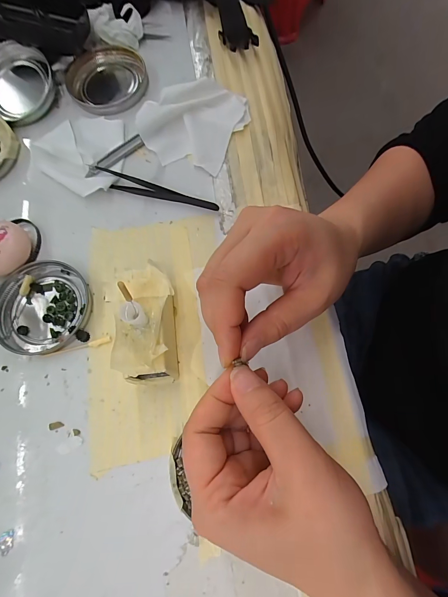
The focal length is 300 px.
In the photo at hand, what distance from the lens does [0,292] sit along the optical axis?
0.269 metres

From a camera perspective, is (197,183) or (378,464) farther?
(197,183)

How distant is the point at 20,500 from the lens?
0.681 ft

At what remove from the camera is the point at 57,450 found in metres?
0.218

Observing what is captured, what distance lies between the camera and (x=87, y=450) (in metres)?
0.215

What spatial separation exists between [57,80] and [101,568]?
1.448ft

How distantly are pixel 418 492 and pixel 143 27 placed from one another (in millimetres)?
585

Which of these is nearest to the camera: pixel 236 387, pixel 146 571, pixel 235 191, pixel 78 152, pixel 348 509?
pixel 348 509

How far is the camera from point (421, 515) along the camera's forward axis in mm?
302

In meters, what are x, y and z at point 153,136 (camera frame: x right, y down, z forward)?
(-0.062, -0.144, 0.308)

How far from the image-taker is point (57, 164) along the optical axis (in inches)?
12.23

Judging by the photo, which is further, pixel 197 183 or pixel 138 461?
pixel 197 183

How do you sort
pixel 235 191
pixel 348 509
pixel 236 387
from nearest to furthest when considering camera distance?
pixel 348 509 < pixel 236 387 < pixel 235 191

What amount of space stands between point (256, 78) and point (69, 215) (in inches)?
8.72

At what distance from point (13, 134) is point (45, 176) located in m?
0.059

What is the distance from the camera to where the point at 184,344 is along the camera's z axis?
0.774 feet

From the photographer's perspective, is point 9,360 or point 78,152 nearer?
point 9,360

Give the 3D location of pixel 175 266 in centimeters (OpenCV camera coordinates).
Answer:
(-3.9, -2.3, 26.3)

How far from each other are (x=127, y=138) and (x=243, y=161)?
0.388ft

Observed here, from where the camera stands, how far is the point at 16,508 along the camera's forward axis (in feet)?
0.675

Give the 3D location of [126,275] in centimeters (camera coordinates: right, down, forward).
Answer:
(-6.9, -1.3, 22.8)

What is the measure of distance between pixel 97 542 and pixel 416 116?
2412mm

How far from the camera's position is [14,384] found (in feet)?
0.796
